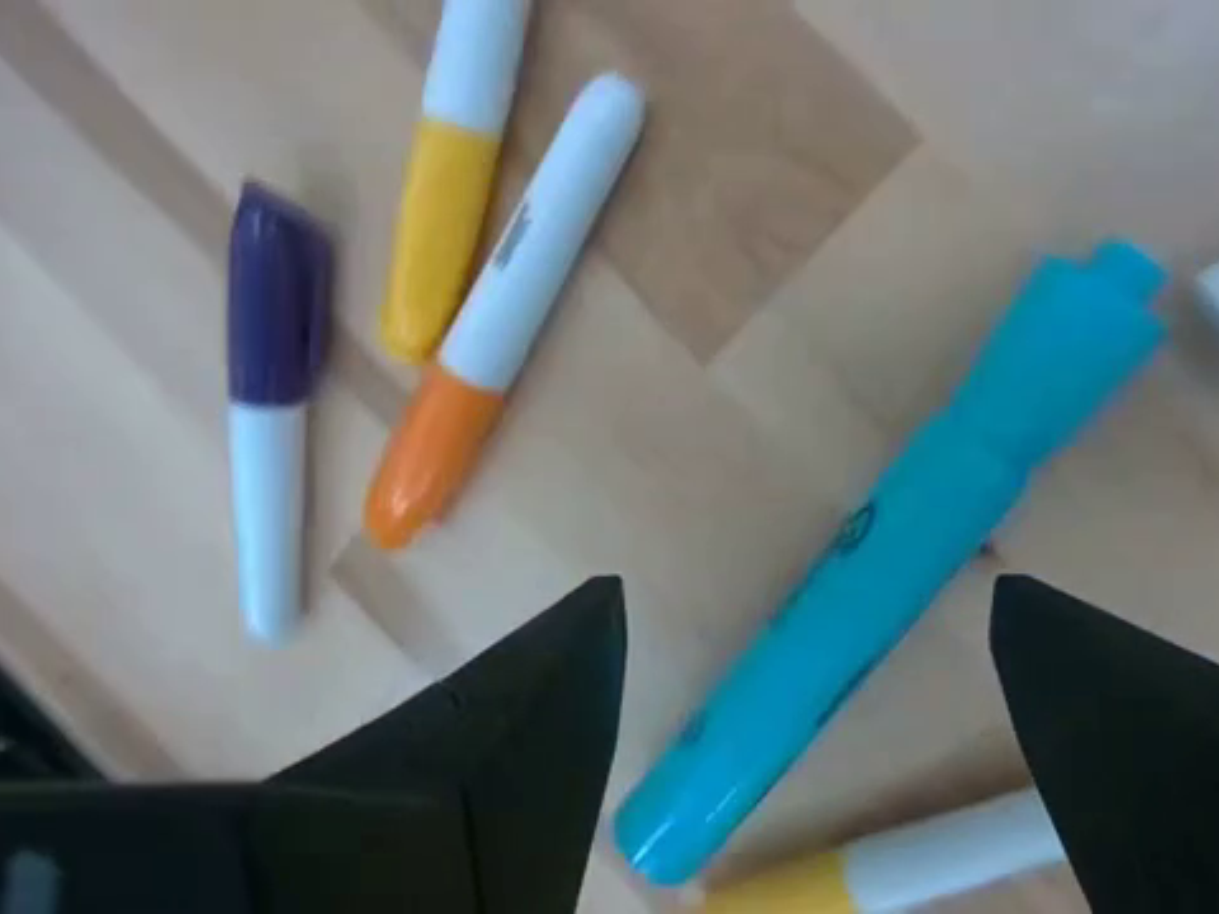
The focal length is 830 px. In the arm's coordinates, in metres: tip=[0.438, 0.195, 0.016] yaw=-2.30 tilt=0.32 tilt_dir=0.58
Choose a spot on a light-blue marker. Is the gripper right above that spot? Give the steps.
Light-blue marker: pixel (892, 572)
Going straight down, the gripper lands at: (822, 574)
Gap right in the picture: about 0.010 m
Gap up in the picture: about 0.002 m
Picture right, in the arm's axes = (cos(yaw), sin(yaw)) = (cos(-2.30), sin(-2.30)) = (-0.666, -0.746)
Picture up, in the arm's axes = (-sin(yaw), cos(yaw)) = (0.746, -0.666)
Move = gap right * picture right + gap up * picture up = 0.010 * (-0.666, -0.746) + 0.002 * (0.746, -0.666) = (-0.005, -0.009) m
Goal = tip + move = (0.438, 0.195) + (-0.005, -0.009) = (0.433, 0.186) m
Length of the move = sqrt((-0.005)^2 + (-0.009)^2) = 0.010 m
Lined up (within 0.02 m)? 0.010 < 0.02, so yes
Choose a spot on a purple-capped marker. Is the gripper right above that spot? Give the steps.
Purple-capped marker: pixel (273, 432)
Going straight down, the gripper lands at: (822, 574)
Gap right in the picture: about -0.102 m
Gap up in the picture: about 0.012 m
Picture right, in the arm's axes = (cos(yaw), sin(yaw)) = (cos(-2.30), sin(-2.30)) = (-0.666, -0.746)
Picture up, in the arm's axes = (-sin(yaw), cos(yaw)) = (0.746, -0.666)
Move = gap right * picture right + gap up * picture up = -0.102 * (-0.666, -0.746) + 0.012 * (0.746, -0.666) = (0.077, 0.068) m
Goal = tip + move = (0.438, 0.195) + (0.077, 0.068) = (0.515, 0.263) m
Length of the move = sqrt(0.077^2 + 0.068^2) = 0.103 m
Lined up (within 0.02 m)? 0.103 >= 0.02, so no
